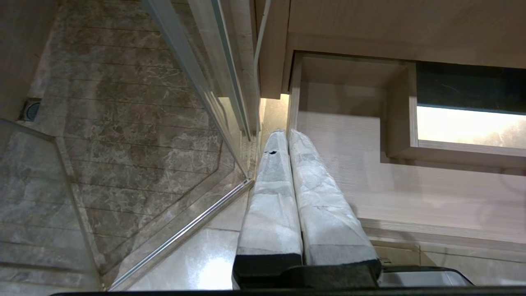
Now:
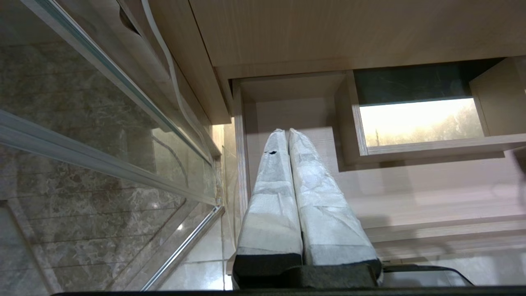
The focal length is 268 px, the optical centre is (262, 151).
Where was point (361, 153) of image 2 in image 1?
[412, 145]
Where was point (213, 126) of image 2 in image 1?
[261, 100]
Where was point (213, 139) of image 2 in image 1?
[258, 114]
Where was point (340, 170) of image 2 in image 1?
[381, 161]
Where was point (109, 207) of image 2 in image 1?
[144, 161]
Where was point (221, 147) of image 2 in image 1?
[261, 123]
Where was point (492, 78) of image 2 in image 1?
out of view
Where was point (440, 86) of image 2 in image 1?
[496, 98]
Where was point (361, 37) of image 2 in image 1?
[443, 24]
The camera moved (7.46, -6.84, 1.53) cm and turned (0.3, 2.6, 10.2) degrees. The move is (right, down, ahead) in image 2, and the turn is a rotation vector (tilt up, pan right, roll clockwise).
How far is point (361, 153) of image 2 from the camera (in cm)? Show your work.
Match in image 1: (412, 145)
Lens distortion: small
Without the rotation = (412, 145) rotated by (-0.3, -2.6, -10.2) degrees = (393, 122)
Disparity in x = 393 − 361 = 32 px
Pixels from centre = 393 − 262 = 131 px
Depth = (focal length × move right − pixels from centre × move ahead) ÷ disparity = (268 × 7.46 − 131 × 1.53) ÷ 32 = (1999.28 − 200.43) ÷ 32 = 1798.85 ÷ 32 = 56.2 cm
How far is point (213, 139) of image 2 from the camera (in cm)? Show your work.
Match in image 1: (258, 114)
Lens distortion: small
Without the rotation = (258, 114) rotated by (-0.3, -2.6, -10.2) degrees = (240, 118)
Disparity in x = 240 − 213 = 27 px
Pixels from centre = 240 − 262 = -22 px
Depth = (focal length × move right − pixels from centre × move ahead) ÷ disparity = (268 × 7.46 − (-22) × 1.53) ÷ 27 = (1999.28 − (-33.66)) ÷ 27 = 2032.94 ÷ 27 = 75.3 cm
